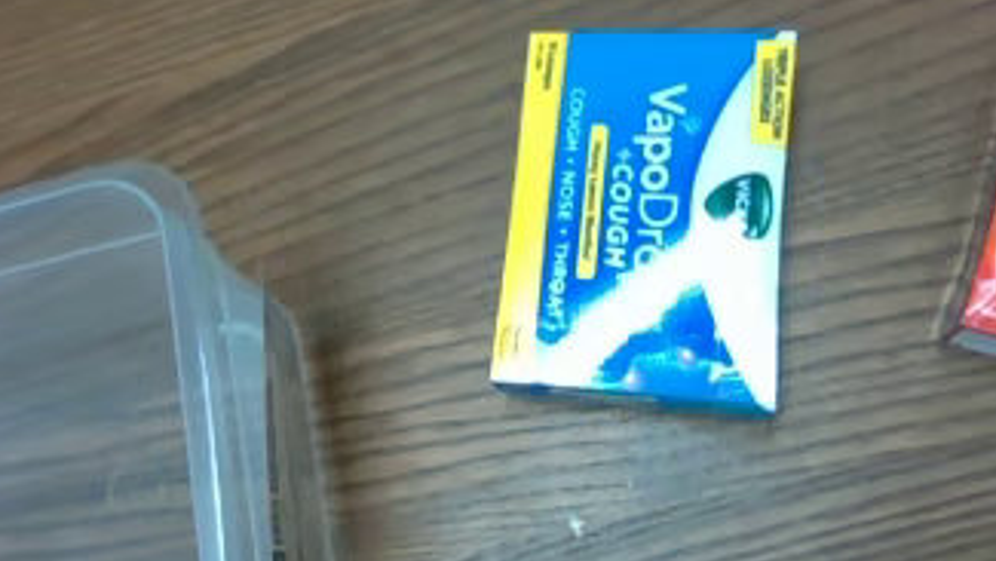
Measured side to side, is the flat blue-and-yellow packet at pixel (645, 219) larger than 10 centimeters? Answer: no
How far does the flat blue-and-yellow packet at pixel (645, 219) extend at its longest? Answer: close to 11.0 centimeters
